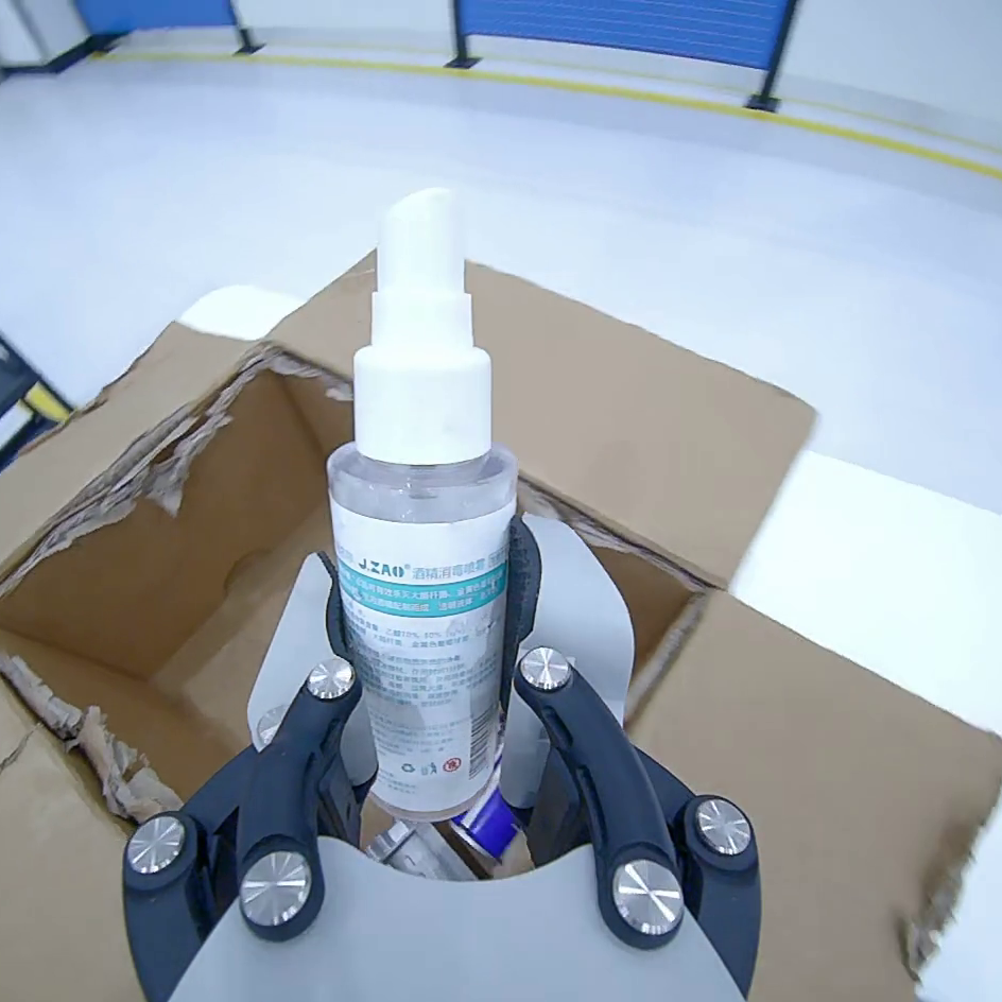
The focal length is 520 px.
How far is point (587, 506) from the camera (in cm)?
24.6
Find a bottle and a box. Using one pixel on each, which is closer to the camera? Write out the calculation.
Bottle: pixel (422, 500), depth ~ 9.4 cm
Box: pixel (148, 594), depth ~ 35.0 cm
Compare the depths: 9.4 < 35.0
Answer: bottle
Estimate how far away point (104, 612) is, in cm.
33.0
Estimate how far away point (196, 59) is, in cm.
270.2
